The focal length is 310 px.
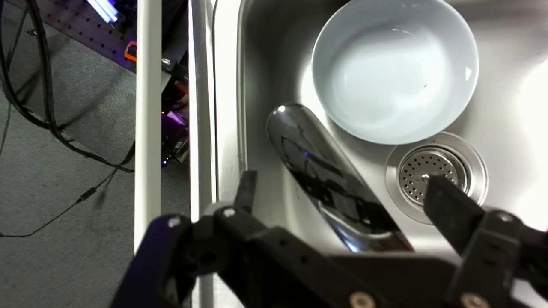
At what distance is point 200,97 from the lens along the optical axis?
30.5 cm

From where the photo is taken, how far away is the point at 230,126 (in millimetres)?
293

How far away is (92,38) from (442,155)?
570mm

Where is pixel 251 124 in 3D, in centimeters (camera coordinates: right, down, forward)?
(-2.4, -3.0, 31.2)

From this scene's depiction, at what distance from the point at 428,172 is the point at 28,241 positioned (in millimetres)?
1725

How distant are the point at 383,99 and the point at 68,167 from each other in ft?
4.96

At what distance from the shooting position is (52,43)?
1.809 ft

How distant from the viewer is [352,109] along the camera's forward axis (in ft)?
1.36

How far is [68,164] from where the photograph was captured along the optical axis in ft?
4.76

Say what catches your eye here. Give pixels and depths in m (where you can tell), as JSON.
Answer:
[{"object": "white bowl", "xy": [396, 81], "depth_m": 0.409}, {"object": "drain strainer", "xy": [432, 171]}, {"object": "chrome faucet spout", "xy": [338, 179]}]

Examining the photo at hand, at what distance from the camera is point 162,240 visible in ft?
0.34

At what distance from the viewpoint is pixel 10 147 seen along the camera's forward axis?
4.977ft

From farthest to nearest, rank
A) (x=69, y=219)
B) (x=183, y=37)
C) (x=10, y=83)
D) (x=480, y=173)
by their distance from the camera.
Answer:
1. (x=69, y=219)
2. (x=10, y=83)
3. (x=183, y=37)
4. (x=480, y=173)

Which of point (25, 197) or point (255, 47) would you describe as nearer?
point (255, 47)

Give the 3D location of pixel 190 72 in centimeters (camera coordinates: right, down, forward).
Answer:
(-8.5, -8.2, 31.2)

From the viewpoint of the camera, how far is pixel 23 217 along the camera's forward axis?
145.7cm

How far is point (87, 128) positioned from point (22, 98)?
0.15m
